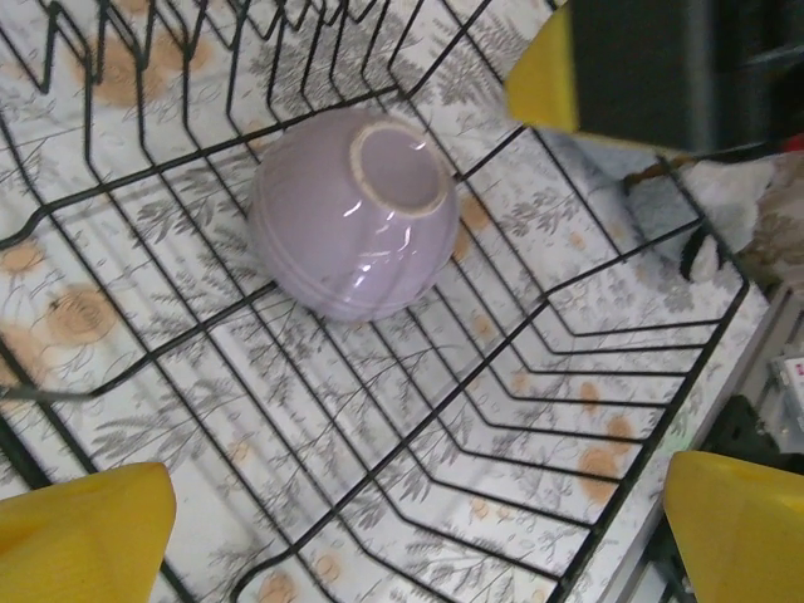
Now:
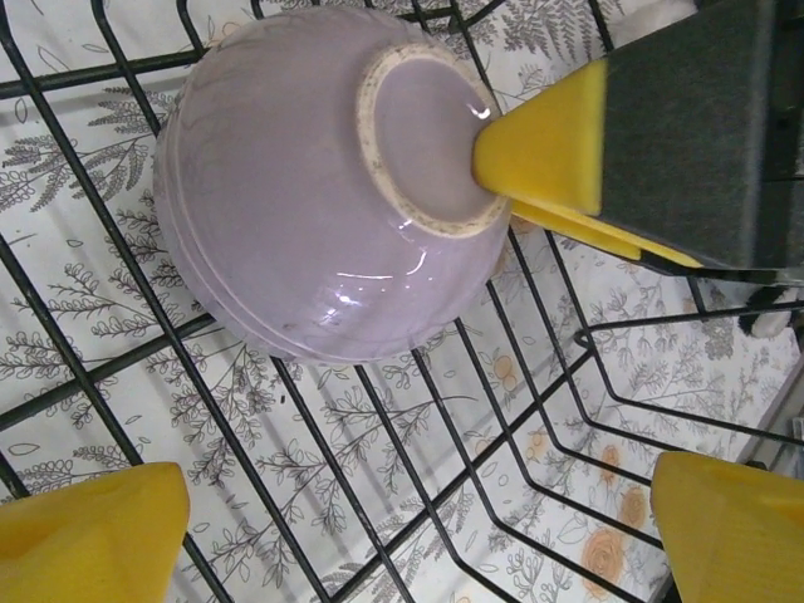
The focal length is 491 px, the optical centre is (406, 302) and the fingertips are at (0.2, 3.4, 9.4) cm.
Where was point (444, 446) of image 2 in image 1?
[443, 381]
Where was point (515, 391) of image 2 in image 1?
[494, 341]
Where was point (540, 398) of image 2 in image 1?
[509, 338]
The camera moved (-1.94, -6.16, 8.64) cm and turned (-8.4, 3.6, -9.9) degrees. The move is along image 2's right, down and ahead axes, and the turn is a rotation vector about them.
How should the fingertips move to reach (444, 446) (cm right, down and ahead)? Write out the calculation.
In image 1: (443, 381)
Lens distortion: small
Corrected for the turn = (443, 381) rotated by (8.4, -3.6, 9.9) degrees = (404, 311)
Shift in y = 311 − 446 = -135 px
Pixels from centre = 311 − 302 = 9 px
Depth = (focal length × move down − pixels from centre × move ahead) ÷ shift = (491 × (-6.16) − 9 × 8.64) ÷ (-135) = (-3024.56 − 77.76) ÷ (-135) = -3102.32 ÷ (-135) = 23.0 cm
Right of the camera = (x − centre x) × depth ÷ focal length = (444 − 406) × 23.0 ÷ 491 = 1.8 cm
Down from the camera = (y − centre y) × depth ÷ focal length = (446 − 302) × 23.0 ÷ 491 = 6.7 cm
Offset = (right, down, depth) − fingertips = (1.8, 6.7, 23.0) − (0.2, 3.4, 9.4) = (1.6, 3.3, 13.6) cm
Between the fingers? no
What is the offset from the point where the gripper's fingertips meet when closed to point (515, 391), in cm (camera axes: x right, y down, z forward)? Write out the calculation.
In image 1: (494, 341)
Lens distortion: small
Corrected for the turn = (494, 341) rotated by (8.4, -3.6, 9.9) degrees = (461, 281)
Shift in y = 281 − 391 = -110 px
Pixels from centre = 281 − 302 = -21 px
Depth = (focal length × move down − pixels from centre × move ahead) ÷ shift = (491 × (-6.16) − (-21) × 8.64) ÷ (-110) = (-3024.56 − (-181.44)) ÷ (-110) = -2843.12 ÷ (-110) = 25.8 cm
Right of the camera = (x − centre x) × depth ÷ focal length = (515 − 406) × 25.8 ÷ 491 = 5.7 cm
Down from the camera = (y − centre y) × depth ÷ focal length = (391 − 302) × 25.8 ÷ 491 = 4.7 cm
Offset = (right, down, depth) − fingertips = (5.7, 4.7, 25.8) − (0.2, 3.4, 9.4) = (5.5, 1.3, 16.4) cm
Between the fingers? no
